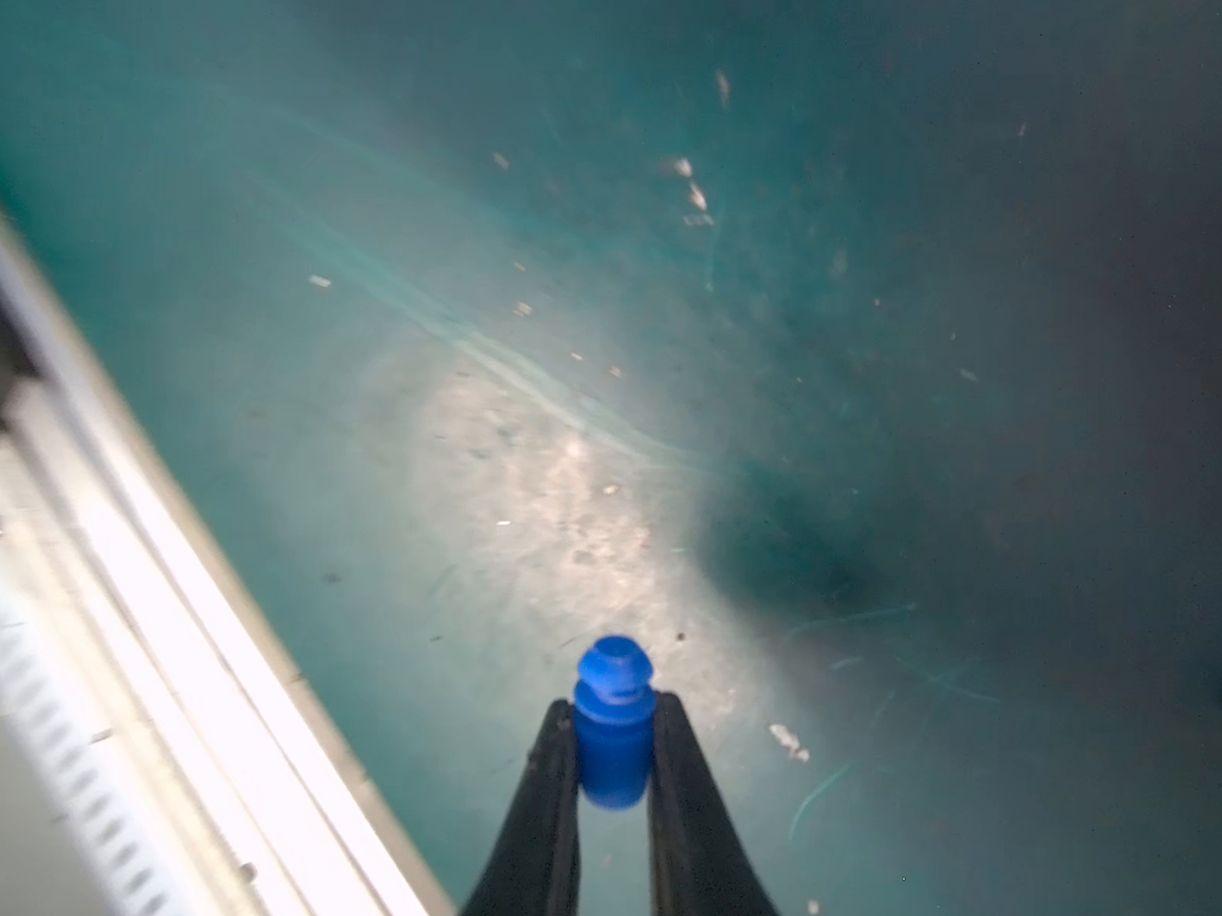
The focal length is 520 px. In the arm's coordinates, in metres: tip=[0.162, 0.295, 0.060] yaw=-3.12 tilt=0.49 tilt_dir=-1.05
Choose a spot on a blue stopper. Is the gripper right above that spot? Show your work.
Blue stopper: pixel (614, 694)
Going straight down, the gripper lands at: (605, 734)
Error right in the picture ≈ 0.004 m
Error up in the picture ≈ 0.012 m
Picture right, in the arm's axes = (cos(yaw), sin(yaw)) = (cos(-3.12), sin(-3.12)) = (-1.000, -0.022)
Picture up, in the arm's axes = (-sin(yaw), cos(yaw)) = (0.022, -1.000)
Move = error right × picture right + error up × picture up = 0.004 × (-1.000, -0.022) + 0.012 × (0.022, -1.000) = (-0.004, -0.012) m
Goal = tip + move = (0.162, 0.295) + (-0.004, -0.012) = (0.158, 0.283) m
Length of the move = √((-0.004)² + (-0.012)²) = 0.013 m
Lined up (within 0.02 m)? 0.013 < 0.02, so yes
